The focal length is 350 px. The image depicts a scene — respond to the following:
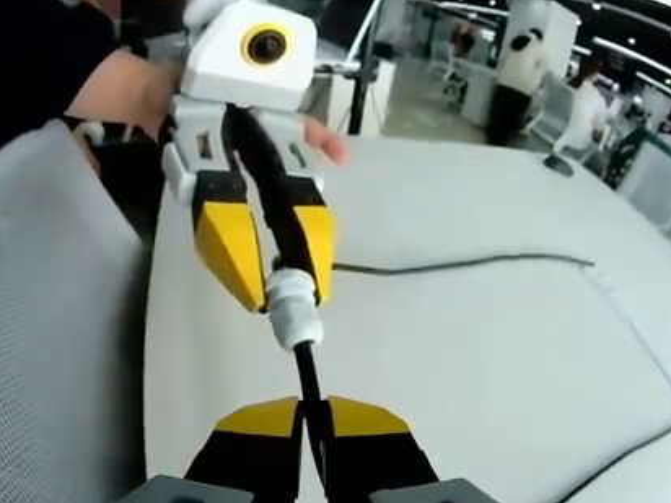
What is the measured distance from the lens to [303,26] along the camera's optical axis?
18.3 centimetres

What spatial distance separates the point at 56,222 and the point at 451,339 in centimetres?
36.8

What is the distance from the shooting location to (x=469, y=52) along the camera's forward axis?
4.211m

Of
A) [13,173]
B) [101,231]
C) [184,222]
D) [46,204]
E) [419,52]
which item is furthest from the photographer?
[419,52]

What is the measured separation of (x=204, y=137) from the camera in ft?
0.579

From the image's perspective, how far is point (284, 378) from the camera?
0.250 meters

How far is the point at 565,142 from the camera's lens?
2179 mm

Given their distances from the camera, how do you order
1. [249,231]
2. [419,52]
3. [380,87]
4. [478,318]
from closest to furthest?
[249,231]
[478,318]
[380,87]
[419,52]

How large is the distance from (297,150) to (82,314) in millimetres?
215

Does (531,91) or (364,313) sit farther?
(531,91)

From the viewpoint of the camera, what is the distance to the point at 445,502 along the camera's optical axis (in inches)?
2.05

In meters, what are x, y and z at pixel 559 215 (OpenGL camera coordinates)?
(0.440, 0.062, -0.574)

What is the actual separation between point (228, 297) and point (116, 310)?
0.109m

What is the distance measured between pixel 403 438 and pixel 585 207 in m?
0.806

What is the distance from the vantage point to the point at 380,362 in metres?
0.277

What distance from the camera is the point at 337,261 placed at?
1.212 feet

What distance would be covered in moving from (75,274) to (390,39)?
209.79 inches

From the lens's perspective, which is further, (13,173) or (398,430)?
(13,173)

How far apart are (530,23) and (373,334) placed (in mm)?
5621

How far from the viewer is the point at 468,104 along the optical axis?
11.964 feet

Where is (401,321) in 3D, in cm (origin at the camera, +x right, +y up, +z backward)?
(6.2, -6.5, -31.6)

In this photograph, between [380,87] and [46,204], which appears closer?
[46,204]

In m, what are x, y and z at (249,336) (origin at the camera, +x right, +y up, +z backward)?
(-0.069, -0.071, -0.274)
